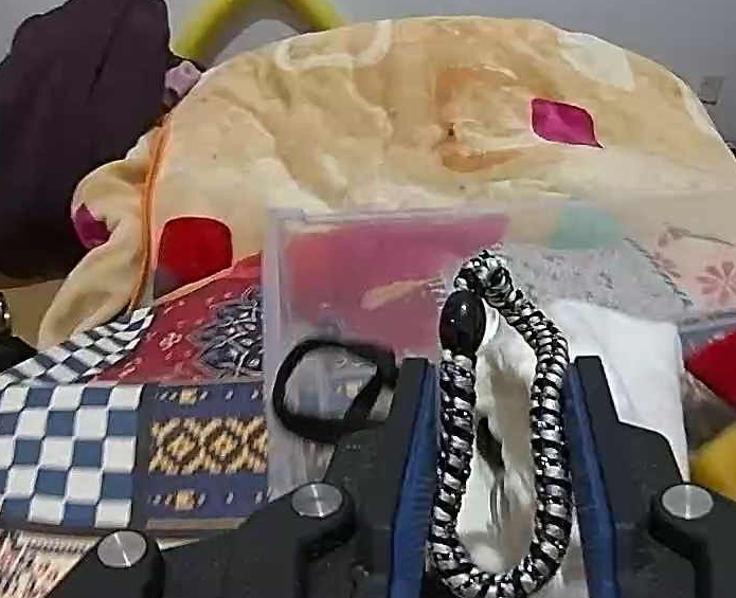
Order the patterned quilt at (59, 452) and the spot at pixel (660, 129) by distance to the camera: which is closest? patterned quilt at (59, 452)
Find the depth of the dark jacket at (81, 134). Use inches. 26.9
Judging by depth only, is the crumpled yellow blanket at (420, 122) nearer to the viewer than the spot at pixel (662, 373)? No
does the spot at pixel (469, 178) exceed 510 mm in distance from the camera Yes
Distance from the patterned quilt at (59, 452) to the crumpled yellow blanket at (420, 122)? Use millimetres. 575
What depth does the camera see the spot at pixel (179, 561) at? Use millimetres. 81
